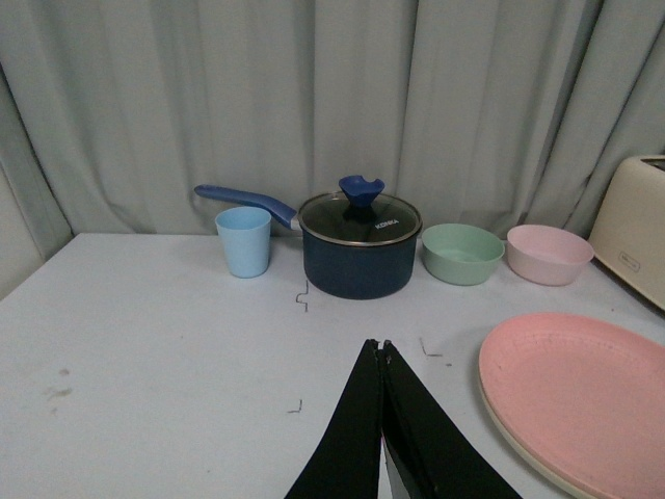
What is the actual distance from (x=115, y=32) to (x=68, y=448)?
0.47 m

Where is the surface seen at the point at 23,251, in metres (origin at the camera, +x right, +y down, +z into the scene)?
(-0.448, -0.007, 0.596)

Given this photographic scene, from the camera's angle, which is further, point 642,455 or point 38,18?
point 38,18

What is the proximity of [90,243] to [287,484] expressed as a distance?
0.54 metres

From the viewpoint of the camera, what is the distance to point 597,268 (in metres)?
0.65

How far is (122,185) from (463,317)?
538 mm

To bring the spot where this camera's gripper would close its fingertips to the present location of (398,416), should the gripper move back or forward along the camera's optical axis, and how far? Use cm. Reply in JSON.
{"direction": "back", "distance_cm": 2.7}

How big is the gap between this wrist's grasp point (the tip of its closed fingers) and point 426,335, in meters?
0.42

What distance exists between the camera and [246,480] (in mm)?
339

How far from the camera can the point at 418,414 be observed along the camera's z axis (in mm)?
73

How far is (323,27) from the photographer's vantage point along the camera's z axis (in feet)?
1.64

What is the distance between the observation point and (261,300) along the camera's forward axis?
21.86 inches

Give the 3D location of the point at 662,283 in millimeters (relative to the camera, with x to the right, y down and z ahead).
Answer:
(424, 35, 527)

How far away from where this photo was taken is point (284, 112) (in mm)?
567

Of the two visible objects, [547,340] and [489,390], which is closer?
[489,390]

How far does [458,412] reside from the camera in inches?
15.67

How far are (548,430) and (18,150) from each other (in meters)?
0.73

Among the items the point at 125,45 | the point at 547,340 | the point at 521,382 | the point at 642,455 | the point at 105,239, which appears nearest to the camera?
the point at 642,455

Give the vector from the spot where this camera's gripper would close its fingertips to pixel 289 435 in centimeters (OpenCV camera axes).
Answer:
(-4.8, 14.2, 27.5)

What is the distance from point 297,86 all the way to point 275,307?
0.29m

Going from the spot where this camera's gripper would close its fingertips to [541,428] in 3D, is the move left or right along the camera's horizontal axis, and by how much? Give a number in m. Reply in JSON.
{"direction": "right", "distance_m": 0.181}

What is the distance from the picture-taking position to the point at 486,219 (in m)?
0.68

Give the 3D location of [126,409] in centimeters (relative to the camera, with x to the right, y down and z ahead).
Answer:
(-20.1, 15.0, 40.2)

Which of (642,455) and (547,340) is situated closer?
(642,455)

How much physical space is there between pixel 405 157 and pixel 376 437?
1.865ft

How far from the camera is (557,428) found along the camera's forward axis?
37.4 cm

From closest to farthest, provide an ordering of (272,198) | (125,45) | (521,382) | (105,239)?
(521,382), (125,45), (272,198), (105,239)
